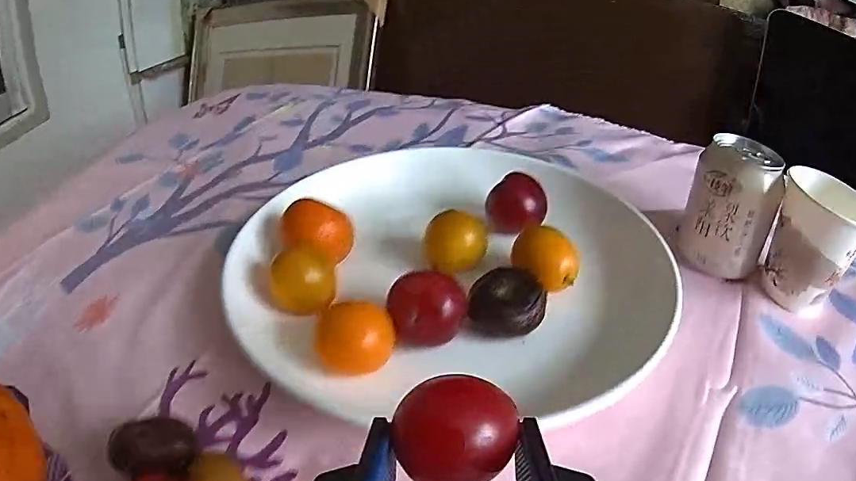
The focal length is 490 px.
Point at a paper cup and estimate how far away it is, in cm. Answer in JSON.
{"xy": [830, 222], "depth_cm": 22.5}
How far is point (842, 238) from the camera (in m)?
0.23
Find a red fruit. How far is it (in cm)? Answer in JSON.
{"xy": [454, 429], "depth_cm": 10.6}
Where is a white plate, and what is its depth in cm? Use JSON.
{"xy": [609, 329], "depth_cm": 25.2}
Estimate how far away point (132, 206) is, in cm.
36.6
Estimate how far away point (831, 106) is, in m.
0.68
